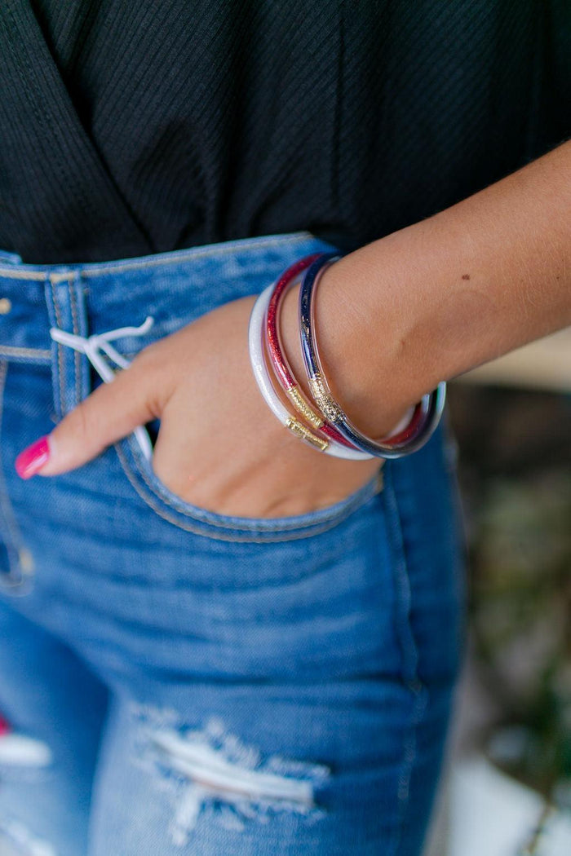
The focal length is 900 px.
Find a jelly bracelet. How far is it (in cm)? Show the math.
Position in the image: (326, 398)
Edges: (300, 287), (410, 452)
Apparent size = √((410 - 300)² + (452 - 287)²) = 198 px
True size ≈ 6.4 cm
Distance = focal length · true size / apparent size = 900 · 6.4 / 198 = 29.1 cm
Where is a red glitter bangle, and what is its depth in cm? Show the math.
Position in the image: (281, 357)
Edges: (280, 276), (328, 438)
Apparent size = √((328 - 280)² + (438 - 276)²) = 169 px
True size ≈ 5.3 cm
Distance = focal length · true size / apparent size = 900 · 5.3 / 169 = 28.2 cm
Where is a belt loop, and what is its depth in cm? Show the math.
Position in the image: (64, 356)
Edges: (65, 272), (68, 411)
Apparent size = √((68 - 65)² + (411 - 272)²) = 139 px
True size ≈ 4.8 cm
Distance = focal length · true size / apparent size = 900 · 4.8 / 139 = 31.1 cm
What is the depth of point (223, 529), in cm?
31.7
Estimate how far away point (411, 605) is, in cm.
35.9
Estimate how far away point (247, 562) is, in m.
0.32
